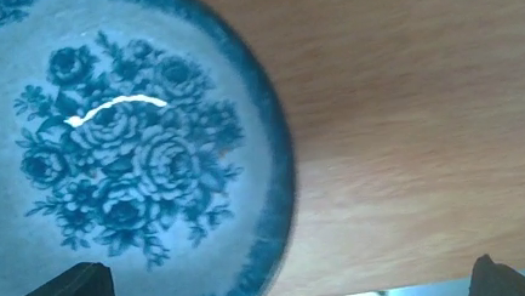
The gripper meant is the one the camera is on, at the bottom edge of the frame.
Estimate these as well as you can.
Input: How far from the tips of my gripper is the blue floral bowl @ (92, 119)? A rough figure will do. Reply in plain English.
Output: The blue floral bowl @ (92, 119) sits 4 inches from the gripper's fingertips.
